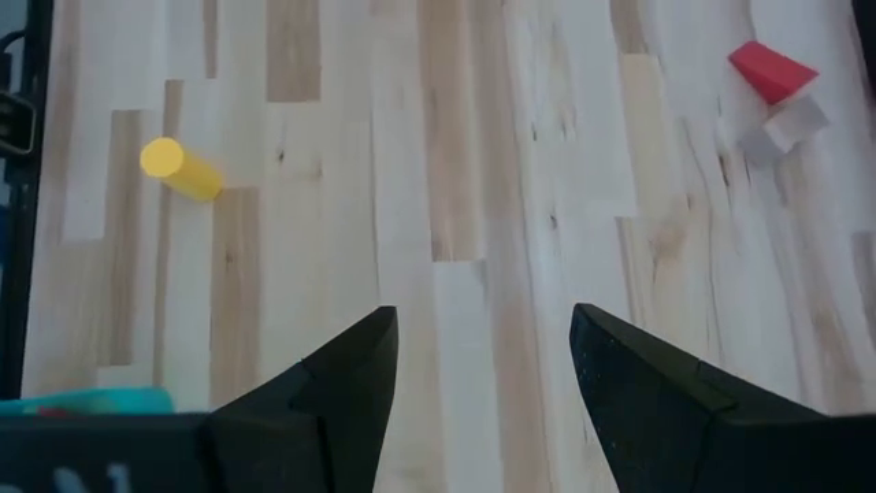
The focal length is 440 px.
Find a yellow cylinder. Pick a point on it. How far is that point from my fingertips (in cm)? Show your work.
Where the fingertips would meet: at (483, 327), depth ≈ 10.9 cm
Yellow cylinder: at (171, 165), depth ≈ 30.6 cm
Forward = object depth − fingertip depth = 30.6 − 10.9 = 19.7 cm
Right of the fingertips ≈ -19.8 cm
Down from the fingertips ≈ -7.9 cm
Distance = √(forward² + right² + down²) = √(19.7² + (-19.8)² + (-7.9)²) = 29.0 cm
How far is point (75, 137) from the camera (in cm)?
36.9
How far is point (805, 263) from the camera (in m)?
0.368
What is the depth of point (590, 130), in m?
0.384
